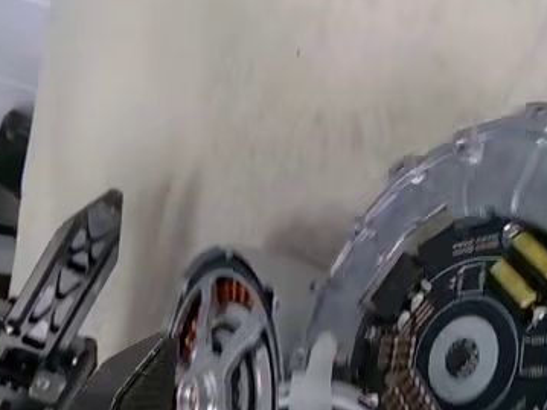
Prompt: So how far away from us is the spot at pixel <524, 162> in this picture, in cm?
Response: Depth: 9.8 cm.

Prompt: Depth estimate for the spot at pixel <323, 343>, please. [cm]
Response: Its depth is about 12.4 cm.

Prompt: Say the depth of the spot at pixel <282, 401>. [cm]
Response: It's roughly 12.6 cm from the lens.

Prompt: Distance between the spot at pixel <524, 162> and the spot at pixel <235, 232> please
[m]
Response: About 0.151 m, straight-line.

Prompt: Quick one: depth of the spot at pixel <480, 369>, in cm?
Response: The depth is 9.8 cm.

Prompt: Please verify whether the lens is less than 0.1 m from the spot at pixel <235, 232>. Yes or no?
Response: No

